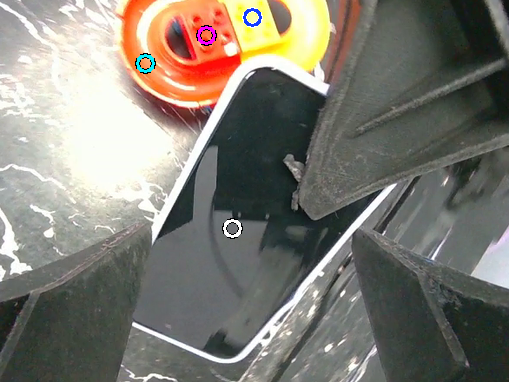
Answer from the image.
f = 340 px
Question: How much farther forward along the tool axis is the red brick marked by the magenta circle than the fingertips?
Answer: 15.0 centimetres.

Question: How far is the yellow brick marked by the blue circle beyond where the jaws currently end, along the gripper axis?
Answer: 17.0 centimetres.

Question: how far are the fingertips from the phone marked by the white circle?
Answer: 1.0 centimetres.

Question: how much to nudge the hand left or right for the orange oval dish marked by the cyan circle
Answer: 7.2 centimetres to the left.

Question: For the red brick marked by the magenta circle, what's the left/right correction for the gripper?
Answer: 3.3 centimetres to the left.

